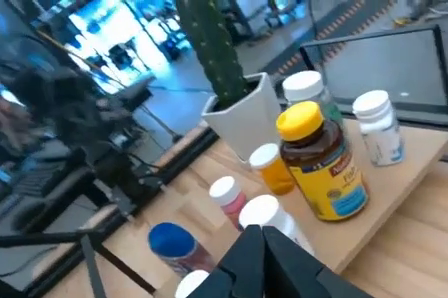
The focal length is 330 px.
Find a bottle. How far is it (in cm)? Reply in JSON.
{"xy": [317, 156], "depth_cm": 33.3}
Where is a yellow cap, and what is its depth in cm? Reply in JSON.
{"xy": [299, 121], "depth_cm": 32.9}
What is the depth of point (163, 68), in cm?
383.8
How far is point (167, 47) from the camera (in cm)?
374.7
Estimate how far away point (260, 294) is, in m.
0.063
